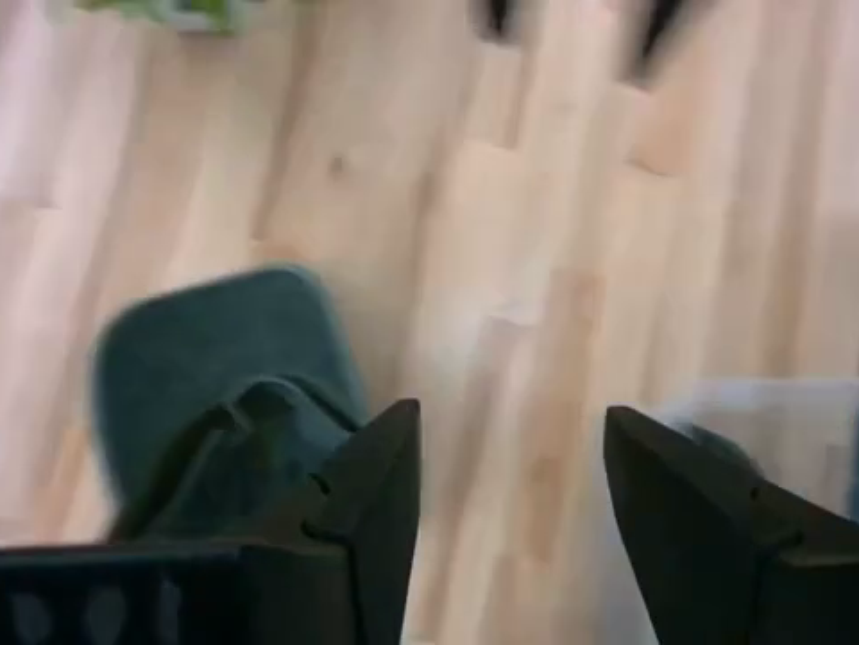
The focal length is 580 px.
> left or right of the gripper, the hat at 233,384?
Left
> Along the gripper's pointing direction, would the hat at 233,384 lie beyond a 4 inches advance? Reply YES or NO.
YES
